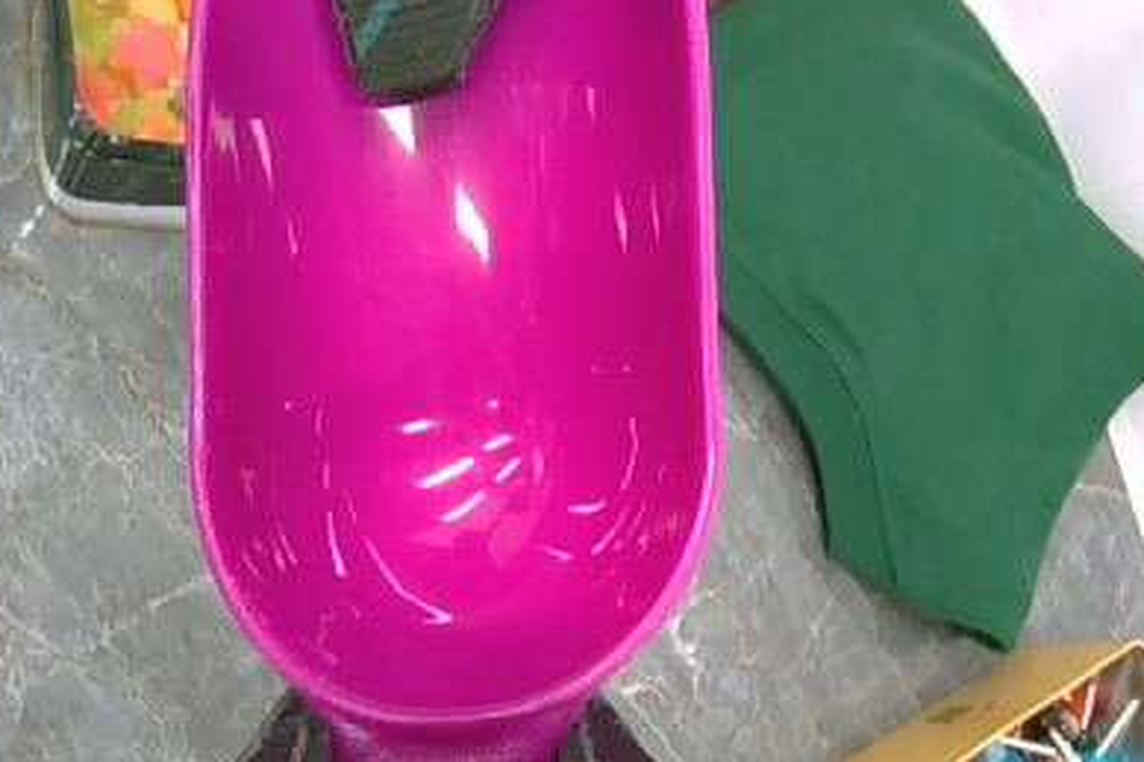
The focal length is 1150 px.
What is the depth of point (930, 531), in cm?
47.1
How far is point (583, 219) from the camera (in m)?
0.140
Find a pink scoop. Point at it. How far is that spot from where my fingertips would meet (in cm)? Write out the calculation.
Where the fingertips would meet: pixel (453, 699), depth ≈ 14.9 cm
Pink scoop: pixel (457, 419), depth ≈ 14.4 cm
Forward = object depth - fingertip depth = 14.4 - 14.9 = -0.5 cm
Right of the fingertips ≈ 0.1 cm
Down from the fingertips ≈ -3.6 cm
Total distance = √(forward² + right² + down²) = √((-0.5)² + 0.1² + (-3.6)²) = 3.6 cm
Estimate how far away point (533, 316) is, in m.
0.143
